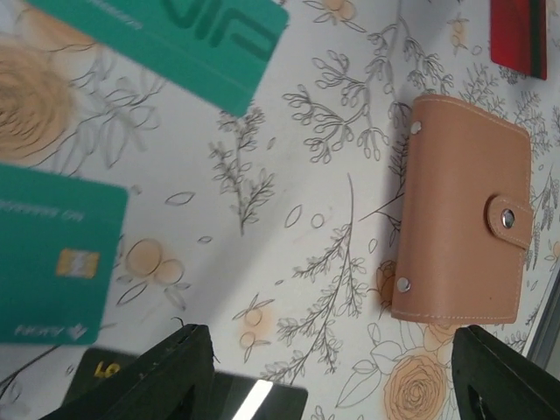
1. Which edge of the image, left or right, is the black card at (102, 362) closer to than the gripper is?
Left.
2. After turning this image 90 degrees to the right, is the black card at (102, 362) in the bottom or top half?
Top.
